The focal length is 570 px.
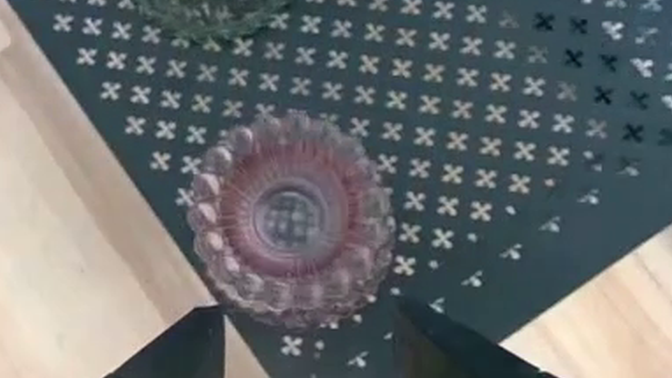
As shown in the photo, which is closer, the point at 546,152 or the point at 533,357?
the point at 546,152

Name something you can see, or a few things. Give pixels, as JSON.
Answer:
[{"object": "black mesh rack", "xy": [546, 101]}, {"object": "pinkish glass cup", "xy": [291, 222]}]

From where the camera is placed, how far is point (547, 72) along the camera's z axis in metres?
0.21

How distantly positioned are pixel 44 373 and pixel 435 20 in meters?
0.29

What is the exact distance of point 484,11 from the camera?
216mm

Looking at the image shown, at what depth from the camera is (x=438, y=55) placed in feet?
0.70

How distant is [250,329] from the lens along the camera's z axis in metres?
0.20

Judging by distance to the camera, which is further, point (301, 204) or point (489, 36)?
point (489, 36)

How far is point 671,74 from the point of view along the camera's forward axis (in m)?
0.22

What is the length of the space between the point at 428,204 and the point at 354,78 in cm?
5.2

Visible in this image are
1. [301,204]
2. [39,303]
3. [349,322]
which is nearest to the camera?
[301,204]

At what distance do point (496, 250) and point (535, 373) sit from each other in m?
0.13

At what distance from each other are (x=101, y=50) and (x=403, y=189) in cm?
12.2

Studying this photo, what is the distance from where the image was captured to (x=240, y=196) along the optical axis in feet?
0.41

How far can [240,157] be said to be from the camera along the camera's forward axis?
12.3 centimetres

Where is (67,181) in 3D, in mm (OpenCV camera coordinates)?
(-165, -5, 334)

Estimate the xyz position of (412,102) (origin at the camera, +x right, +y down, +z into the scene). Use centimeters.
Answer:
(2.6, -3.0, 21.1)

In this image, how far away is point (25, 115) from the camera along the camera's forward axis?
0.34 meters
